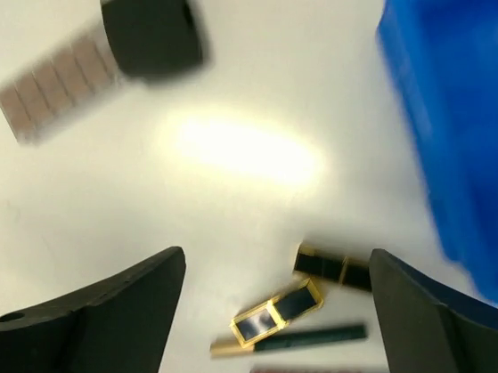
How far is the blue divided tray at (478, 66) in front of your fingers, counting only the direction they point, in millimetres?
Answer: Close to 161 millimetres.
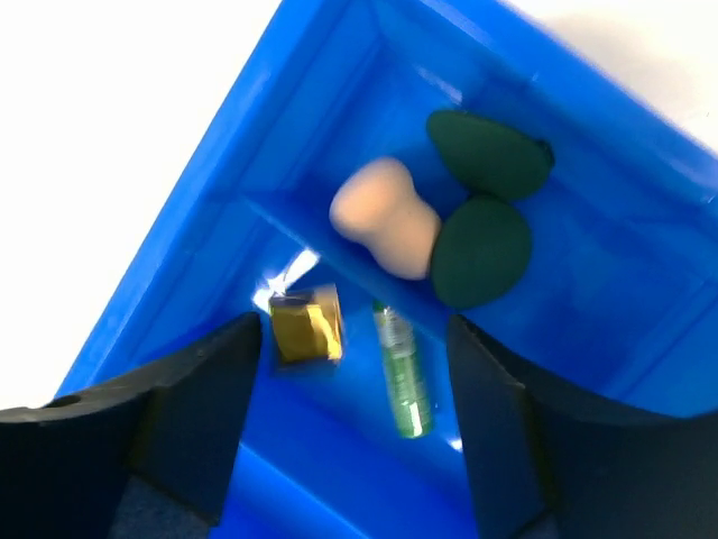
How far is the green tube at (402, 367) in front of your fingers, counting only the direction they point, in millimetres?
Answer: Close to 12 millimetres.
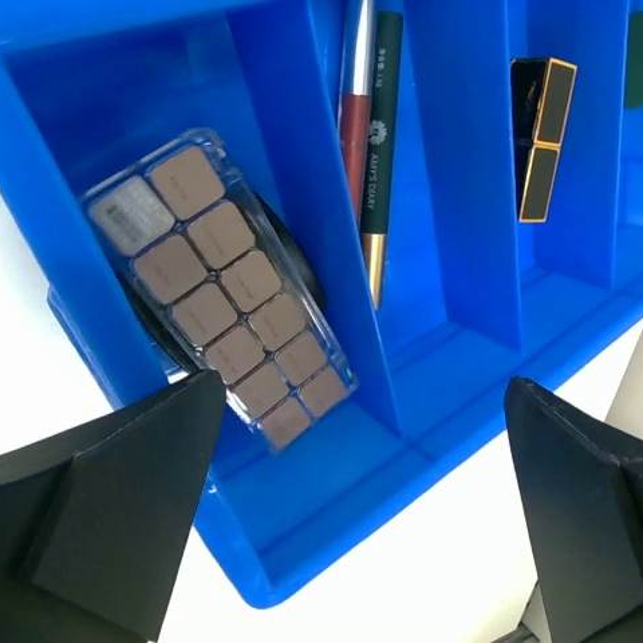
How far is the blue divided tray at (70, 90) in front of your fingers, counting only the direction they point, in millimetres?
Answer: Close to 83 millimetres.
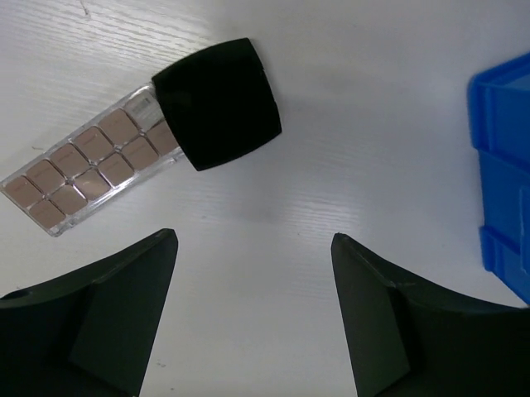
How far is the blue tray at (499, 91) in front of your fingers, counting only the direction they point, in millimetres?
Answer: Close to 101 millimetres.
